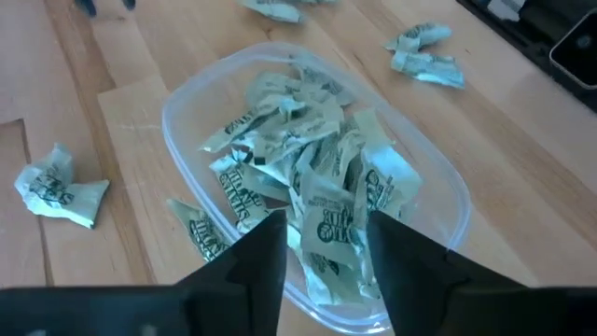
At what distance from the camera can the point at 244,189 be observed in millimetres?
161

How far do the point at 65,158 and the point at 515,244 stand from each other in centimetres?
26.0

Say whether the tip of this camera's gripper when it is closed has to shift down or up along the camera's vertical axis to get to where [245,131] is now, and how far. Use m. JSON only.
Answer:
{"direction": "up", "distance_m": 0.041}

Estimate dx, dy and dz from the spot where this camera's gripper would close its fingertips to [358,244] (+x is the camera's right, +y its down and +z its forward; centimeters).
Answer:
(1.3, 1.1, 1.4)

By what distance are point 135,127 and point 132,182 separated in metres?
0.040

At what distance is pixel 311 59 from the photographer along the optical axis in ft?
0.761

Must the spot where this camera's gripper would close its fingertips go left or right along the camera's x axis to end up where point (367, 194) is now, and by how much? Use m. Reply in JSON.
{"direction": "right", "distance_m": 0.018}

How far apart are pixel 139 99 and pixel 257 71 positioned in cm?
8.4

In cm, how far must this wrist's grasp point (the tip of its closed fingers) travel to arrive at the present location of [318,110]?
6.7

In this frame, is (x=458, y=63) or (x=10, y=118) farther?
(x=458, y=63)

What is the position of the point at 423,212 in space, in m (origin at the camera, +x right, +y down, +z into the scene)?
(0.072, 0.024, 0.177)

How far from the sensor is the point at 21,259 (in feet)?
0.494

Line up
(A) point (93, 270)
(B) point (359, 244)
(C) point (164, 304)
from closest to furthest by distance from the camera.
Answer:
(C) point (164, 304) → (B) point (359, 244) → (A) point (93, 270)

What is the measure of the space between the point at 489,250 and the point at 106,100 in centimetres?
25.6

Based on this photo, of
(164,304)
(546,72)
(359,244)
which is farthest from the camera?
(546,72)

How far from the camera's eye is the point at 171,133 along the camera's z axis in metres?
0.191

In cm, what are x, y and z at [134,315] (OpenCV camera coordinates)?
(-2.0, 1.7, 3.6)

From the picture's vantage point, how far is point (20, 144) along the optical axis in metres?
0.181

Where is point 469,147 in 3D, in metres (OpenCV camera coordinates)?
(0.114, -0.016, 0.202)

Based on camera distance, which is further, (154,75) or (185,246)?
(154,75)

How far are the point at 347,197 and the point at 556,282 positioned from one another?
13.2cm

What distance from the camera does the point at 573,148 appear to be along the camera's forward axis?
0.682 ft

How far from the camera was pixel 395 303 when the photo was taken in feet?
0.272

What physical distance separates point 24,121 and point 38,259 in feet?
0.312

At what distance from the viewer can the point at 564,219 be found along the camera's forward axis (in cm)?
18.1

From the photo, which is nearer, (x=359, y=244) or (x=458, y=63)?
(x=359, y=244)

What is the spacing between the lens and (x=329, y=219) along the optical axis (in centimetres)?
12.7
